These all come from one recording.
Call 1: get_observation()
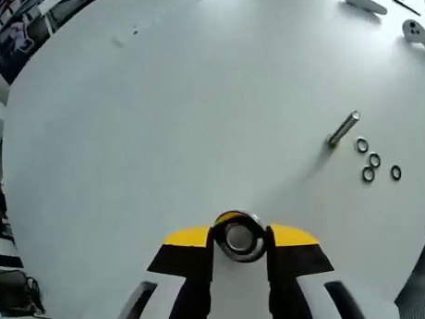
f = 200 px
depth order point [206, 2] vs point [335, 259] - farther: Point [206, 2].
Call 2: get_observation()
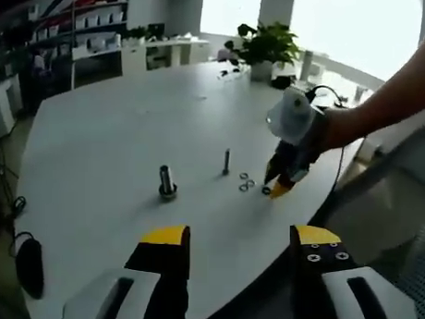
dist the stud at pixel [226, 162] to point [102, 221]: 26.9 cm.
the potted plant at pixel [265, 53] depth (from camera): 87.1 cm.
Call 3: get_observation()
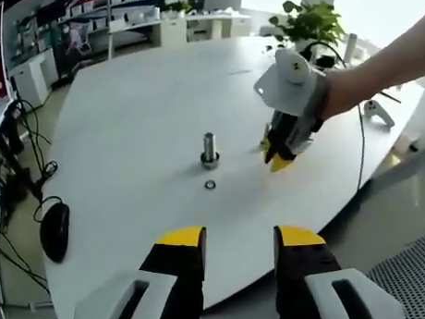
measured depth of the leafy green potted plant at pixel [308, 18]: 68.6 cm.
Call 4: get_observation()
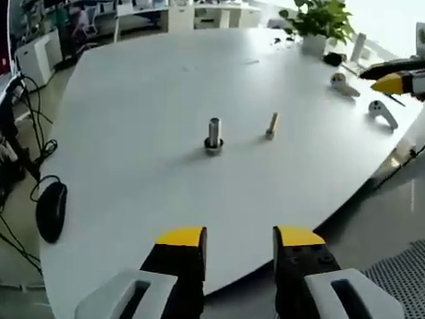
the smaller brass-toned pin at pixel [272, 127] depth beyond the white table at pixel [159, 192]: 7.5 cm.
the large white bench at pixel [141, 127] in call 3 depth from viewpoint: 44.6 cm.
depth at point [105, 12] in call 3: 327.2 cm.
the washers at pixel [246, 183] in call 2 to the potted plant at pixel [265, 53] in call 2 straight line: 78.6 cm.
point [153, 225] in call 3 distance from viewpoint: 28.2 cm.
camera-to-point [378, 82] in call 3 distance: 17.0 cm.
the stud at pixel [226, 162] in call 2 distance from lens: 39.6 cm.
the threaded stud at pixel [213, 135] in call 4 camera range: 32.4 cm.
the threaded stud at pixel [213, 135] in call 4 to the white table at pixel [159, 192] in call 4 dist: 12.9 cm.
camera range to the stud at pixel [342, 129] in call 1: 14.3 cm.
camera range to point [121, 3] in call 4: 327.0 cm.
